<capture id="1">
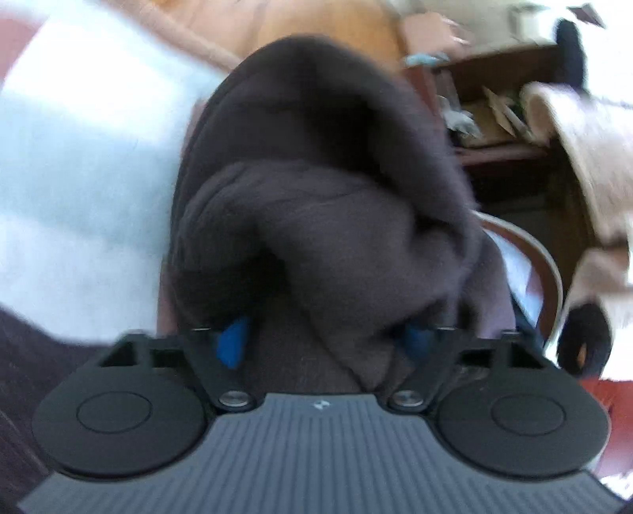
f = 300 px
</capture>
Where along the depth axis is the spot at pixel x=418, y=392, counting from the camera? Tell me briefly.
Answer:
Roughly 6.5 cm from the viewpoint.
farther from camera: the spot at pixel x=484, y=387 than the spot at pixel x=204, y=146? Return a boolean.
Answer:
False
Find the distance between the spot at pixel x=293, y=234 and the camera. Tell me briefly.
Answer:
It's about 10.4 cm away.
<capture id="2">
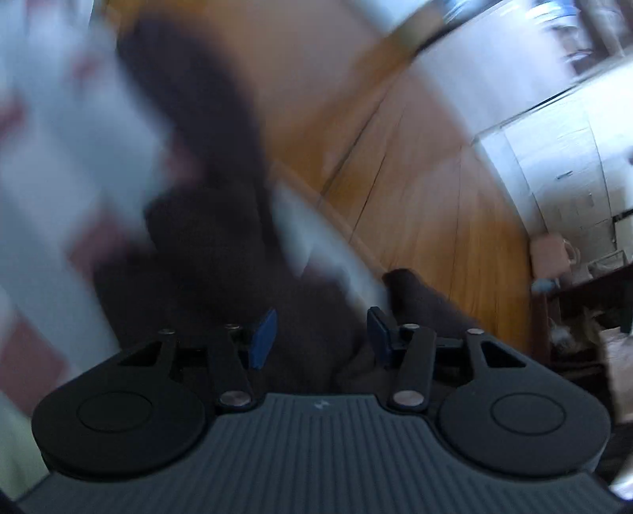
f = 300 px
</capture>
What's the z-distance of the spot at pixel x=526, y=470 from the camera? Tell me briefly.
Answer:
Its depth is about 3.5 cm.
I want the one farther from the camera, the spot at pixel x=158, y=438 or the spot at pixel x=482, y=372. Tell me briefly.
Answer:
I think the spot at pixel x=482, y=372.
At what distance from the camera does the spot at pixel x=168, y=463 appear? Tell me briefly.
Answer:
The depth is 4.0 cm.
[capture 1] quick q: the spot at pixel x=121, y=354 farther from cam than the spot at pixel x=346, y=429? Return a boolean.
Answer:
True
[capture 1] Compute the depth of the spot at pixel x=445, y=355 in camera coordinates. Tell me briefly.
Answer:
Estimated at 8.2 cm.
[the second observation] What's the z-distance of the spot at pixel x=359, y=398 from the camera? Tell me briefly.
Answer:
That's 6.5 cm.
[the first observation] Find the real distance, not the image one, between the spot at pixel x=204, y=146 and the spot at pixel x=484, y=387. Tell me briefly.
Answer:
Roughly 14.5 cm in a straight line.
